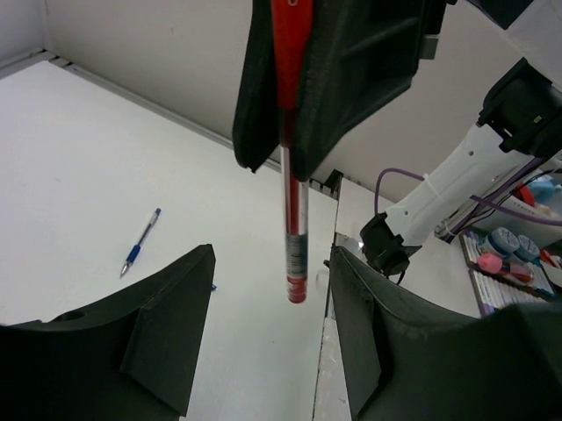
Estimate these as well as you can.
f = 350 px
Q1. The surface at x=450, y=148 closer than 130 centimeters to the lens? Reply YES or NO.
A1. YES.

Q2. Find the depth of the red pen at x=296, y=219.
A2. 12.0 centimeters.

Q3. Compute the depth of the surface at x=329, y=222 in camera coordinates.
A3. 74.3 centimeters.

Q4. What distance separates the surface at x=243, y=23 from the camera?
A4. 68.5 centimeters.

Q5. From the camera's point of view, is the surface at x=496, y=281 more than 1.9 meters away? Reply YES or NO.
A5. NO.

